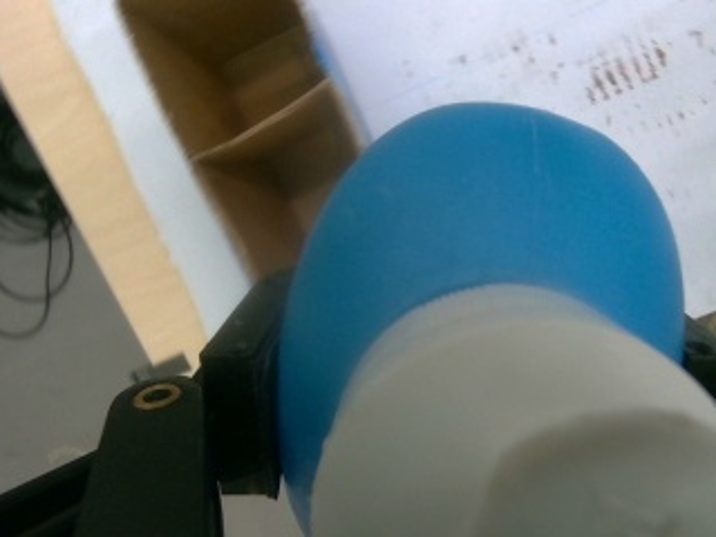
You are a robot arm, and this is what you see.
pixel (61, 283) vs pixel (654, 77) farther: Pixel (61, 283)
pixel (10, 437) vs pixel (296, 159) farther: Pixel (10, 437)
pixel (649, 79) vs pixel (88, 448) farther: Pixel (88, 448)
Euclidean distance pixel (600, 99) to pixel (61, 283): 113 cm
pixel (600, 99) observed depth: 42 cm
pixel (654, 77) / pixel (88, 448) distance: 134 cm
